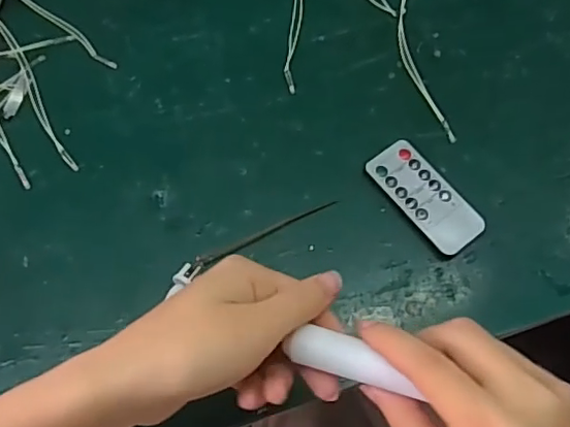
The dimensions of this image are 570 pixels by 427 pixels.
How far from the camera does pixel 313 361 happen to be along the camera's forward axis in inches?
10.86

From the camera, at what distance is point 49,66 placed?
0.432 metres

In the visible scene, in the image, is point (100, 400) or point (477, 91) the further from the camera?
point (477, 91)

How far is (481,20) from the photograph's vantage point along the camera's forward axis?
468mm

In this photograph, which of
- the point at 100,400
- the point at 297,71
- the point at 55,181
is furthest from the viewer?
the point at 297,71

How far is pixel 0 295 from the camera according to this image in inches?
14.23

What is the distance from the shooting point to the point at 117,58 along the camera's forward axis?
437mm

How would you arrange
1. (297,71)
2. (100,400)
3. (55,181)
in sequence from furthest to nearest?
(297,71) → (55,181) → (100,400)

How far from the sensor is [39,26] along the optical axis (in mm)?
443

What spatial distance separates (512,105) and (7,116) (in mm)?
362

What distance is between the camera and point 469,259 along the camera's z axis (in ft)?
1.265

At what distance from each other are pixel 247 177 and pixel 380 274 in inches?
4.34

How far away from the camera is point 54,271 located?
37.1 cm

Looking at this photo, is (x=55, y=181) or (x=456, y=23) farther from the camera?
(x=456, y=23)

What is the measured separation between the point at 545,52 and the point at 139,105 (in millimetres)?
312

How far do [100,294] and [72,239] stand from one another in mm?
43

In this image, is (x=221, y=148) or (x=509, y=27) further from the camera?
(x=509, y=27)

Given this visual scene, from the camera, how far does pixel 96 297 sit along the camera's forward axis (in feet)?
1.204

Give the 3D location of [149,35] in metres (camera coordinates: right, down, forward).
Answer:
(-0.103, -0.135, 0.448)

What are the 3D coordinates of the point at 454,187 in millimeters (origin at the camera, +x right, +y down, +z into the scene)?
(117, -18, 405)

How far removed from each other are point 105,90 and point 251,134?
111mm

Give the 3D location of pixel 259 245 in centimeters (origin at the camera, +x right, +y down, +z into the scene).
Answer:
(-1.6, 2.1, 38.2)

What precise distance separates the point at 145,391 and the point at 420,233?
0.215 meters
